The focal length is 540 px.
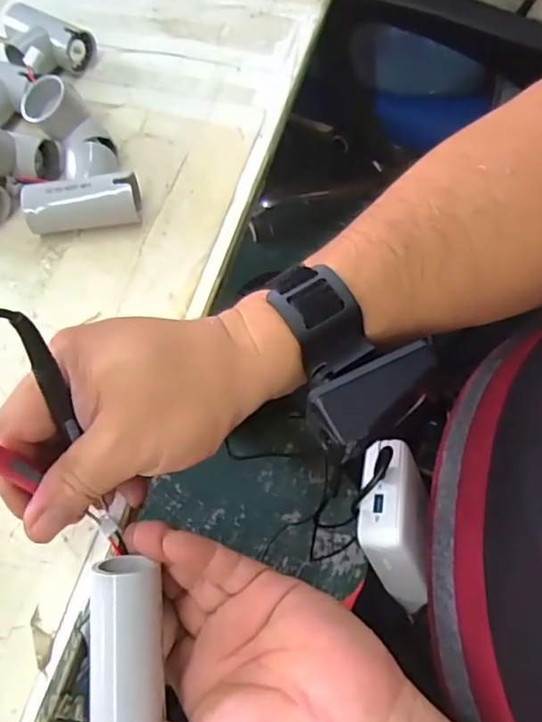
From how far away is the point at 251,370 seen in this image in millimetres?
246

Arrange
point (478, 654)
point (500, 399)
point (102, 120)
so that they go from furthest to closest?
point (102, 120) → point (500, 399) → point (478, 654)

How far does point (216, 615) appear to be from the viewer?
0.278 meters

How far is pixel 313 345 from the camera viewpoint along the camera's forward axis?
0.837 ft

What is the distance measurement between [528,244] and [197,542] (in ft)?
0.705

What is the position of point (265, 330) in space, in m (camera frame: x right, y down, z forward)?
(-0.003, -0.014, 0.247)

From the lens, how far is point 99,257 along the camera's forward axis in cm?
36.2

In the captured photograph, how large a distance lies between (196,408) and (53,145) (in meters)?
0.264

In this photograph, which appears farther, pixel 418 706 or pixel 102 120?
pixel 102 120

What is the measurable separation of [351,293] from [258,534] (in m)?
0.826

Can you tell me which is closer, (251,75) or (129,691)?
(129,691)

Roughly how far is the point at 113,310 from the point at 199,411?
0.452 feet

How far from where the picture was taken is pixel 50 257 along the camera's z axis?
362 mm

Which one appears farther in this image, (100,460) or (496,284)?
(496,284)

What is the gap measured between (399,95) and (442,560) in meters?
0.683

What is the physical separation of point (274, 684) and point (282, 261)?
105.7cm

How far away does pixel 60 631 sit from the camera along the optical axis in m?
0.269

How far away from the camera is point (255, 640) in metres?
0.268

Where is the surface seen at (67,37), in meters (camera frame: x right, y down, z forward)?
(-0.164, -0.261, 0.415)

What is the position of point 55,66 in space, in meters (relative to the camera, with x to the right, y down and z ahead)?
(-0.180, -0.247, 0.432)

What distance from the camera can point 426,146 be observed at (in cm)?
79.3

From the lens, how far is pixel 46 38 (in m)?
0.419

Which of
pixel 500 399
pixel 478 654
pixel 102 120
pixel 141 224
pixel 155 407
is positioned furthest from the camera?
pixel 102 120
